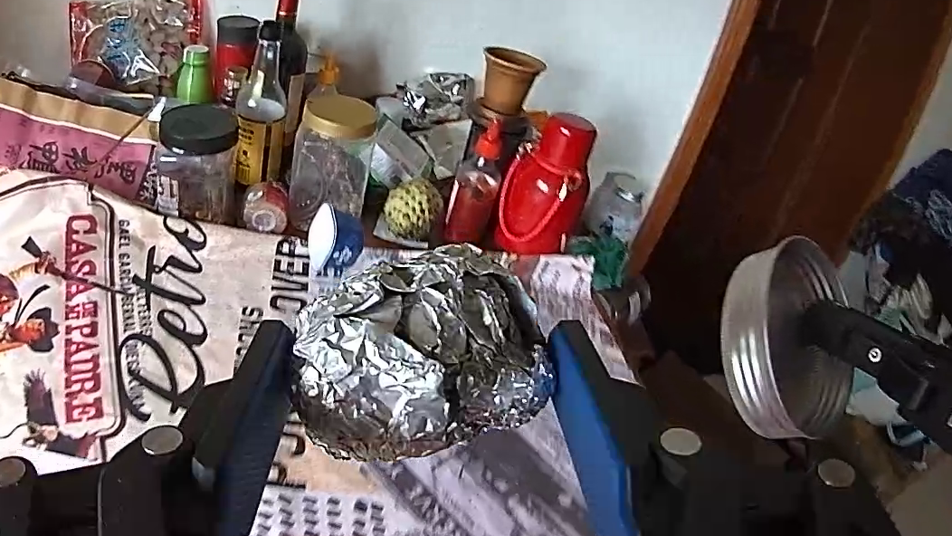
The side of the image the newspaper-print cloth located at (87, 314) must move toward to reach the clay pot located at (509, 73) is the right.
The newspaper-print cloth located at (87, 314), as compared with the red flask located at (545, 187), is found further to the left in the image.
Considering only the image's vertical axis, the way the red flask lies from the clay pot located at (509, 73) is down.
